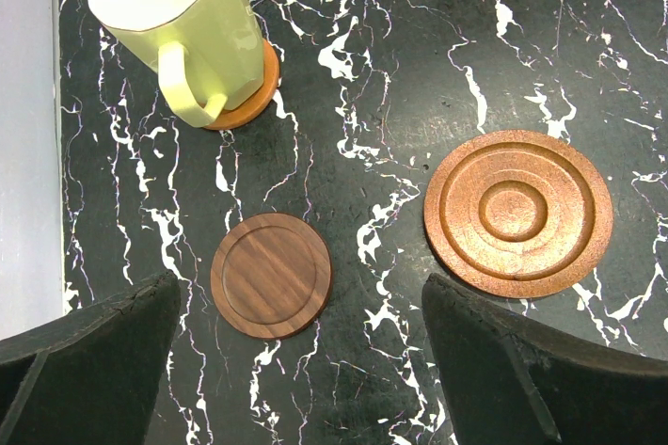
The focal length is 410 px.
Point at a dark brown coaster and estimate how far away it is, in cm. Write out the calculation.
Pixel: (270, 268)
Edge pixels: (227, 320), (315, 231)
Size in the image = sqrt((315 - 227)^2 + (320 - 231)^2) = 125 px
True size ≈ 8.8 cm
Depth = focal length * true size / size in the image = 410 * 8.8 / 125 = 28.9 cm
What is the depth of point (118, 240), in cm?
32.9
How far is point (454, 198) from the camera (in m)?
0.27
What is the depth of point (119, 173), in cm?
34.4
